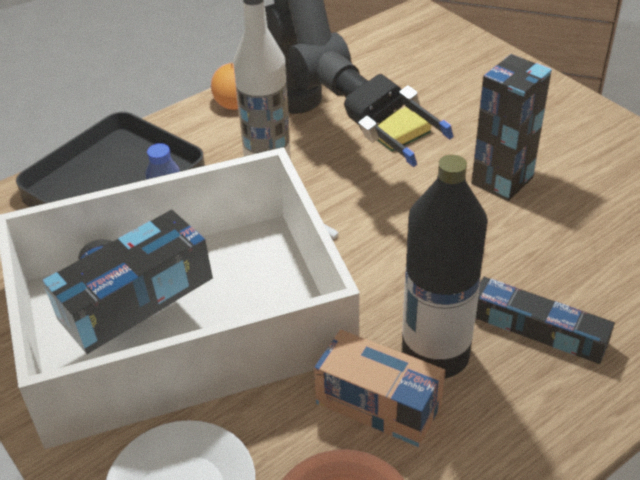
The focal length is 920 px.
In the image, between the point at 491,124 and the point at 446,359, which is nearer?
the point at 446,359

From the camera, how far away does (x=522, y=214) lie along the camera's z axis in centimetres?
136.0

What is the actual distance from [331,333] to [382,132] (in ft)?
0.99

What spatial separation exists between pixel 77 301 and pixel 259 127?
43.9 cm

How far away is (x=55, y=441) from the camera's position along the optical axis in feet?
3.56

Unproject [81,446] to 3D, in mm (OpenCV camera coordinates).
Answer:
(-284, 246, 1088)

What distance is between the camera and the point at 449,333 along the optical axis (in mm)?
1085

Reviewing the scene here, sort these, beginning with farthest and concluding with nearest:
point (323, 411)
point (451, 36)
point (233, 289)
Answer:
point (451, 36), point (233, 289), point (323, 411)

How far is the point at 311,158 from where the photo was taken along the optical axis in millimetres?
1471

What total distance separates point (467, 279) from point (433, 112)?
1.916 feet

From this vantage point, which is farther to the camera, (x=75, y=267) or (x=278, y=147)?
(x=278, y=147)

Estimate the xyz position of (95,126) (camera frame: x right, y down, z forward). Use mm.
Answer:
(-366, -185, 1494)

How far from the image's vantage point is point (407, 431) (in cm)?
106.3

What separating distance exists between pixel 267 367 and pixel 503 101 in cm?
49.8

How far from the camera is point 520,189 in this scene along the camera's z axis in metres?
1.40

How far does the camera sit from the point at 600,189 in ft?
4.58

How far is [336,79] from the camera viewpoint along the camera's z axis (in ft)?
4.42
